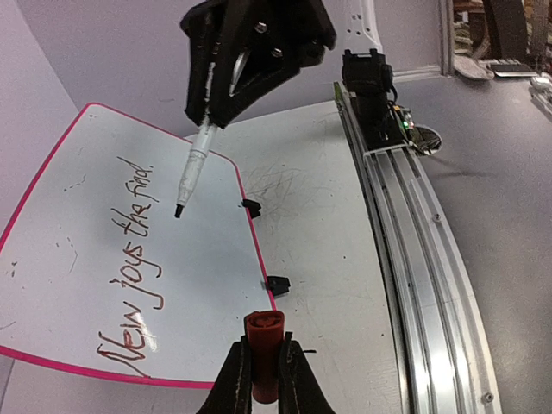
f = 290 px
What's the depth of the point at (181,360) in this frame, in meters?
approximately 0.217 m
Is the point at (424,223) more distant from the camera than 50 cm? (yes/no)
no
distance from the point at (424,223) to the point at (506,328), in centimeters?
approximately 18.0 cm
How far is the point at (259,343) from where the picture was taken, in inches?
approximately 3.3 in
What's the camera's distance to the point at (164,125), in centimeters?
approximately 81.4 cm
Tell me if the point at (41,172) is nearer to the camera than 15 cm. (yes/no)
no
